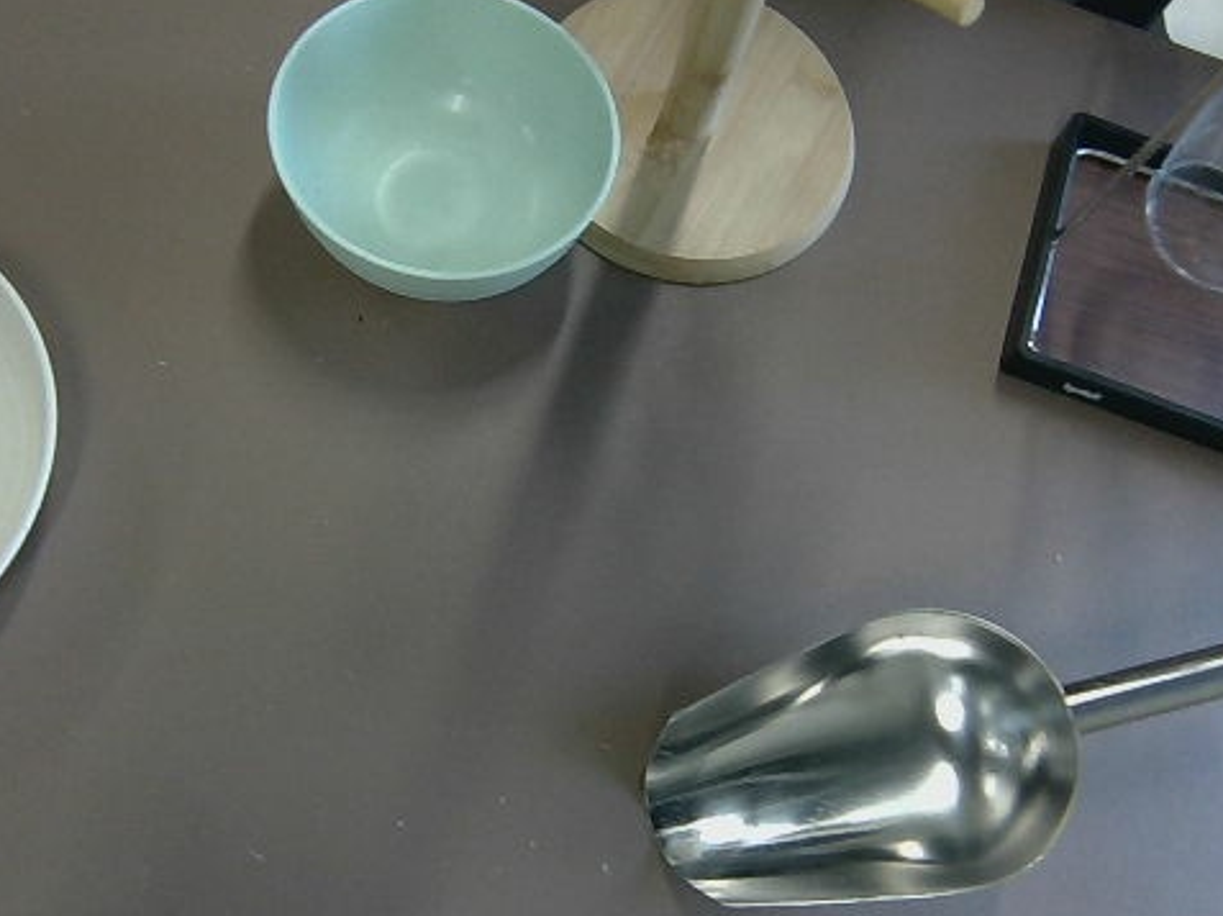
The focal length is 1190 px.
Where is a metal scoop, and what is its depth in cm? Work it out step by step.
Pixel: (890, 763)
Edge pixels: (973, 617), (991, 884)
Size in the image = √((991 - 973)² + (884 - 617)²) = 268 px
Real size ≈ 9.2 cm
Distance = focal length · real size / size in the image = 1190 · 9.2 / 268 = 40.9 cm
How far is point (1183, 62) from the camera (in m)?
0.57
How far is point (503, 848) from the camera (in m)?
0.43
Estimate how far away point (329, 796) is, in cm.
42.6
